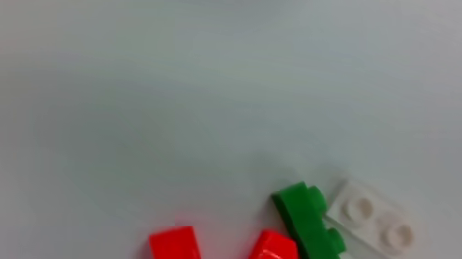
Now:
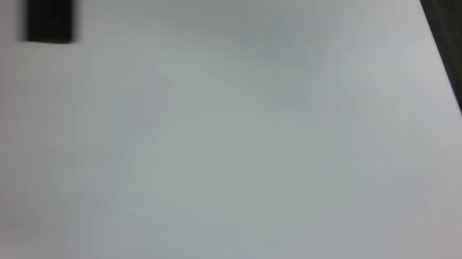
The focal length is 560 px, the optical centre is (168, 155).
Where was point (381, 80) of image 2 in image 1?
out of view
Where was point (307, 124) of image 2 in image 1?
out of view
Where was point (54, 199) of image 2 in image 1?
out of view
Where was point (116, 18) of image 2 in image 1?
out of view
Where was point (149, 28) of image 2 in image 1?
out of view
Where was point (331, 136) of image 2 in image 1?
out of view
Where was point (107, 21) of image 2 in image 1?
out of view
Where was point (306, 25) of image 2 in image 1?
out of view
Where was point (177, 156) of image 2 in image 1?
out of view
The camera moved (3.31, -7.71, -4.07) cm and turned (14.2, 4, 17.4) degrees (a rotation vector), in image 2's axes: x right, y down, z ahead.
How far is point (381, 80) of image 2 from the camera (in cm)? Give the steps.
Same point in image 1: out of view, so can't triangulate
Estimated depth ≈ 29.2 cm
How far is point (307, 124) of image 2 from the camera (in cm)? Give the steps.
Same point in image 1: out of view, so can't triangulate
Estimated depth ≈ 28.3 cm
